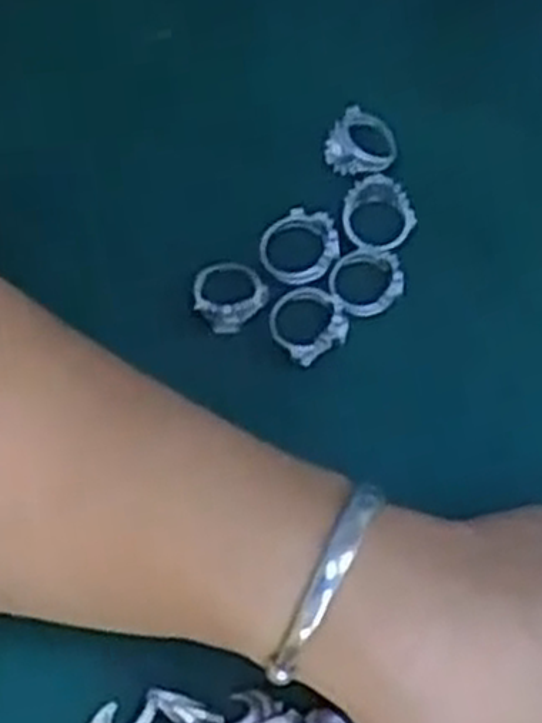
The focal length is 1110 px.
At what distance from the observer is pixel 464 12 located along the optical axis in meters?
0.381

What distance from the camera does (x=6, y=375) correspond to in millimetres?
256

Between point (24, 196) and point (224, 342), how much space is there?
8.9 cm

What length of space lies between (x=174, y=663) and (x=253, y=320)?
10.1cm

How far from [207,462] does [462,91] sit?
0.178 m

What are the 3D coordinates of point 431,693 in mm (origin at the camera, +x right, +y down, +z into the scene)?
(33, 69, 225)

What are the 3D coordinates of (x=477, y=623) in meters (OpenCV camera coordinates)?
(0.044, 0.056, 0.232)

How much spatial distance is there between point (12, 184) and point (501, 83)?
0.532 feet

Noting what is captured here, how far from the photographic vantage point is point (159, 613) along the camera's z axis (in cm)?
26.4

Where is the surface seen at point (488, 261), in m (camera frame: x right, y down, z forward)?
(0.067, -0.030, 0.336)

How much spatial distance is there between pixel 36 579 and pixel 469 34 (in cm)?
23.2

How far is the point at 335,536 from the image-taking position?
242mm

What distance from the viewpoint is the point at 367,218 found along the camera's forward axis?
13.37 inches

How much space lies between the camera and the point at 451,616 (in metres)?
0.233

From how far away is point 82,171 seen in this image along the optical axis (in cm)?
35.6

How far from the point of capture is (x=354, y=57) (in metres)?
0.368

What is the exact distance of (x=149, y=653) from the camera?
29.4cm

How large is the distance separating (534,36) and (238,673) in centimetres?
22.4
